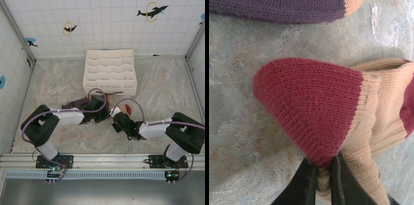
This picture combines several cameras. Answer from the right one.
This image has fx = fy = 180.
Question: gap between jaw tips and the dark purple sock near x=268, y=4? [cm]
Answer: 7.9cm in a straight line.

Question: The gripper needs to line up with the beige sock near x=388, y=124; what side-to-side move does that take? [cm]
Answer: From here, 5.8cm to the right.

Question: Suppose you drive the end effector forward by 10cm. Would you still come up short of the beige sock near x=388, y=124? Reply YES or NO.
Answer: NO.

